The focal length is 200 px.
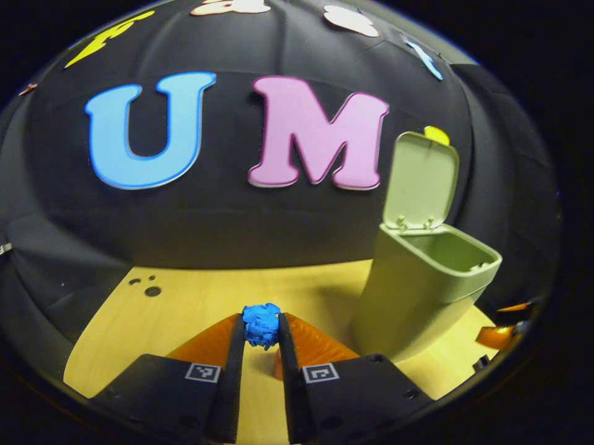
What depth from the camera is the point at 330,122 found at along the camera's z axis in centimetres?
41.0

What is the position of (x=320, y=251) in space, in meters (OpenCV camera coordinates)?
(0.075, 0.104, 0.619)

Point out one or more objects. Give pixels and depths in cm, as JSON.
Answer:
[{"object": "crumpled blue paper ball", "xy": [261, 322], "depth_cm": 11.9}, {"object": "wooden table", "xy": [184, 308], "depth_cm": 40.2}, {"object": "green bin", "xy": [422, 290], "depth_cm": 20.3}]

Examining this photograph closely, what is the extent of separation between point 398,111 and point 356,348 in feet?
2.237

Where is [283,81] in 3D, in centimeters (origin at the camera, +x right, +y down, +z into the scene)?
(-1.0, -36.0, 34.1)

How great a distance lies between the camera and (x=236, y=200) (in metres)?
0.449

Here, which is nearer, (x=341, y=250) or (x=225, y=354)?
(x=225, y=354)

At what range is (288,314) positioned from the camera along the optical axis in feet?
0.452

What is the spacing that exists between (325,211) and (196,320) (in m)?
0.458

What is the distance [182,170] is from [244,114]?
199 millimetres

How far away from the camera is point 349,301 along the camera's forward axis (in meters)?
0.508

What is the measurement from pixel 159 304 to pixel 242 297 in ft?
0.775

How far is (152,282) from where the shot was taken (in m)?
0.470

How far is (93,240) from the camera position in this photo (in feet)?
1.180

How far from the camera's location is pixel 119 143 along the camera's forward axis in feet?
0.922

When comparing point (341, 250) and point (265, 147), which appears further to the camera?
point (341, 250)

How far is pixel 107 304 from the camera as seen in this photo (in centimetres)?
32.0

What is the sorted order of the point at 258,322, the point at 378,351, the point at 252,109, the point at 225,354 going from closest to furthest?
the point at 225,354 < the point at 258,322 < the point at 378,351 < the point at 252,109
